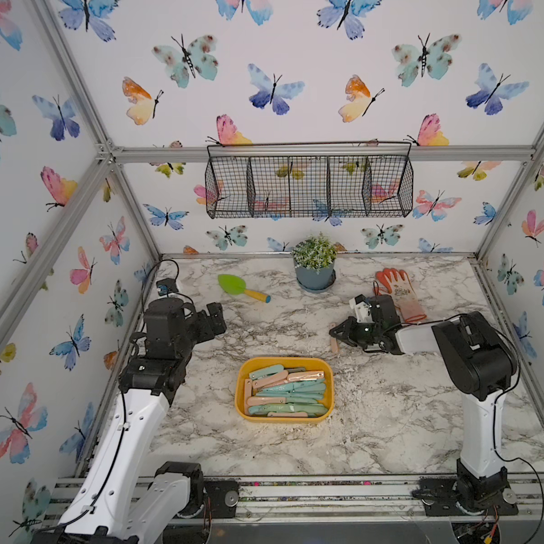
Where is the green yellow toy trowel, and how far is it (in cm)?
(234, 284), 116.1 cm
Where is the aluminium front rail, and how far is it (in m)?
(306, 497), 0.767 m
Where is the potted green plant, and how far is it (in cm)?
(314, 256), 101.0 cm
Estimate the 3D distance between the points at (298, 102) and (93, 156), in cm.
56.6
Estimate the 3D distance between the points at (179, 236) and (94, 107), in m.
0.450
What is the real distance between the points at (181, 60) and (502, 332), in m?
1.149
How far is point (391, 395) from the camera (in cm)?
90.9
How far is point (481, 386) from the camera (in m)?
0.554
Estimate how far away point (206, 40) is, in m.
0.769
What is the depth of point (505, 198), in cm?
107.3
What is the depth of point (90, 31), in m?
0.749
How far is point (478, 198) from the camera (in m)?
1.099
